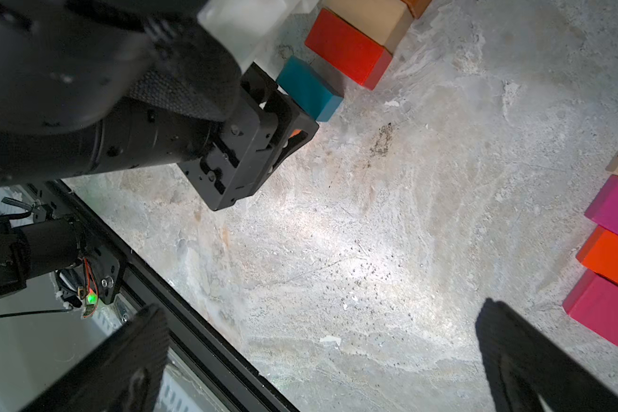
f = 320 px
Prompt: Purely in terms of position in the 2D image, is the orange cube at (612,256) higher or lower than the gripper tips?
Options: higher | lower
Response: higher

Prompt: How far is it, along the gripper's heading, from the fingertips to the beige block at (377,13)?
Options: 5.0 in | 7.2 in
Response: 7.2 in

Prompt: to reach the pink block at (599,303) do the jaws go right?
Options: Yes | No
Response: Yes

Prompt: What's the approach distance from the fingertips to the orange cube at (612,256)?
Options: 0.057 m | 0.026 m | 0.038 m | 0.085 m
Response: 0.085 m

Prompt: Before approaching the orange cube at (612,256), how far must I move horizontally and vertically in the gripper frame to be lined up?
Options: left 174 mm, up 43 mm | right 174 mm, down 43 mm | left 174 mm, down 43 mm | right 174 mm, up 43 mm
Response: right 174 mm, down 43 mm

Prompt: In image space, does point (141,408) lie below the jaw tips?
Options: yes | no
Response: yes

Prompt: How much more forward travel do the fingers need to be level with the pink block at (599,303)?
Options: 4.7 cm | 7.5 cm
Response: 7.5 cm

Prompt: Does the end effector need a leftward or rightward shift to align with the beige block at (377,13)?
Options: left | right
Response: right

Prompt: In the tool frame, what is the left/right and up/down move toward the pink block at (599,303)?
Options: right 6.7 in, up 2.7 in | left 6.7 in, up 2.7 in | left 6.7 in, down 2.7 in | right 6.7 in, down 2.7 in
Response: right 6.7 in, down 2.7 in

